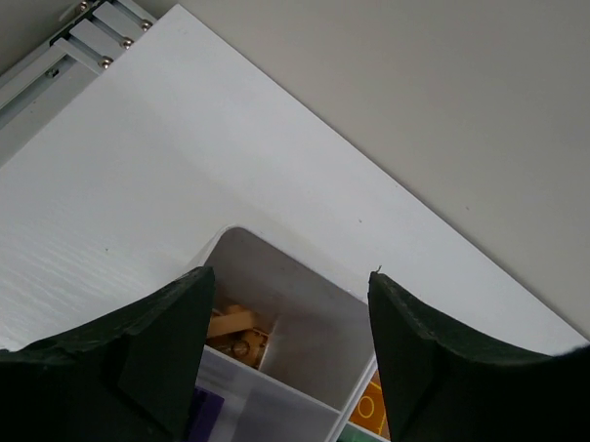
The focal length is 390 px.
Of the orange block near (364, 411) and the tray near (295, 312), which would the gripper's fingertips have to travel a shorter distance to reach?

The tray.

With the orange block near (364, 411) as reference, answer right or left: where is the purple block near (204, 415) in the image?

Left.

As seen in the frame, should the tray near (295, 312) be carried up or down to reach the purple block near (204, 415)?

Down.

